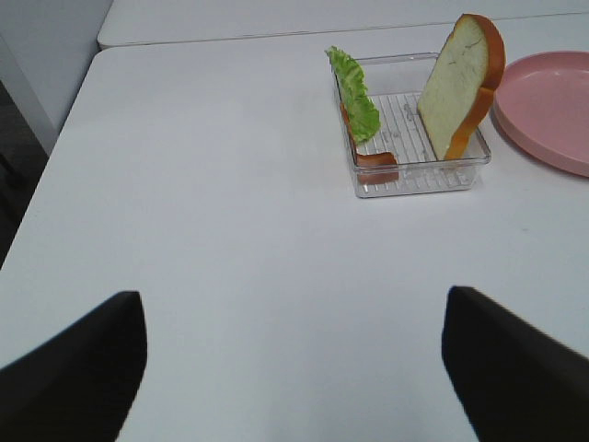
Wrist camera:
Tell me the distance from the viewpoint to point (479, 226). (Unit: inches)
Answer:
Approximately 17.5 in
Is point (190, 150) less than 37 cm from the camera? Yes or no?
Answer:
No
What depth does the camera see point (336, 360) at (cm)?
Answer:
Approximately 36.3 cm
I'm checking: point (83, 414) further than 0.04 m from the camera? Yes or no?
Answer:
Yes
